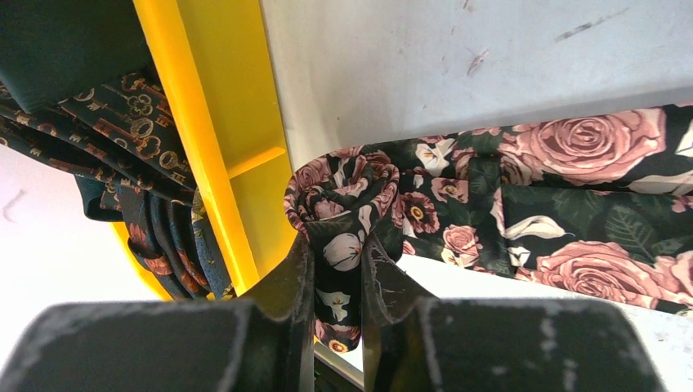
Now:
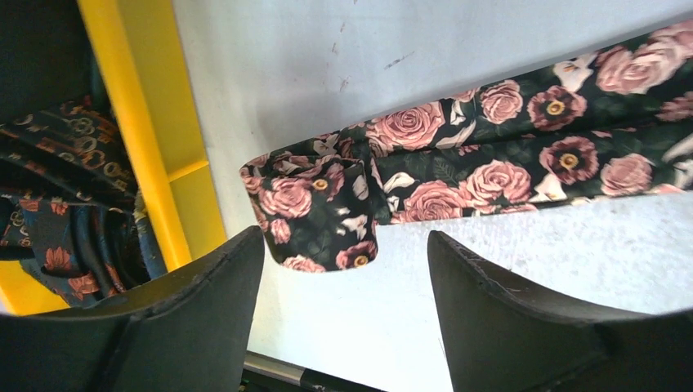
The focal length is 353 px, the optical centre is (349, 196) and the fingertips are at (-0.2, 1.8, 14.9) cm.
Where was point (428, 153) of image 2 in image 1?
[604, 195]
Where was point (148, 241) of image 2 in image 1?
[205, 245]
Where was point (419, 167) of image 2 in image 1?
[580, 214]
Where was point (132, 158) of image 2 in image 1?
[187, 150]
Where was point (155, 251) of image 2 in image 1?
[214, 254]
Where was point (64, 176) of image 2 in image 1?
[125, 162]
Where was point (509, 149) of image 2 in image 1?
out of view
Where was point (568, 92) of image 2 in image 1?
out of view
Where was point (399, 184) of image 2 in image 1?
[535, 232]
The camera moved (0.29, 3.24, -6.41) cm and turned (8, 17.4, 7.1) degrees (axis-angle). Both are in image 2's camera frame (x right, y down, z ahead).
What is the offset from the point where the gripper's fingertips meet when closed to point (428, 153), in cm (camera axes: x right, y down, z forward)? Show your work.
In image 1: (604, 195)
Lens distortion: small
With the camera's turn undone = (604, 195) rotated by (-8, -17.4, -7.1) degrees = (469, 220)
Parallax in y = 220 - 153 = 67 px
Pixels from centre = 220 - 196 = 24 px
Depth = (focal length × move down - pixels from centre × move ahead) / parallax = (353 × 3.24 - 24 × (-6.41)) / 67 = (1143.72 - (-153.84)) / 67 = 1297.56 / 67 = 19.4 cm
Right of the camera = (x - centre x) × depth / focal length = (428 - 349) × 19.4 / 353 = 4.3 cm
Down from the camera = (y - centre y) × depth / focal length = (153 - 196) × 19.4 / 353 = -2.4 cm
Offset = (right, down, depth) - fingertips = (4.3, -2.4, 19.4) - (-0.2, 1.8, 14.9) = (4.5, -4.2, 4.5) cm
Would the fingertips close on that exact spot? no
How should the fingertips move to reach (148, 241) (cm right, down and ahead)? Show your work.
In image 1: (205, 245)
Lens distortion: small
With the camera's turn undone = (205, 245) rotated by (-8, -17.4, -7.1) degrees = (61, 342)
Parallax in y = 342 - 241 = 101 px
Pixels from centre = 342 - 196 = 146 px
Depth = (focal length × move down - pixels from centre × move ahead) / parallax = (353 × 3.24 - 146 × (-6.41)) / 101 = (1143.72 - (-935.86)) / 101 = 2079.58 / 101 = 20.6 cm
Right of the camera ≈ -11.9 cm
Down from the camera ≈ 2.6 cm
Offset = (right, down, depth) - fingertips = (-11.9, 2.6, 20.6) - (-0.2, 1.8, 14.9) = (-11.7, 0.8, 5.7) cm
Would the fingertips close on that exact spot? no
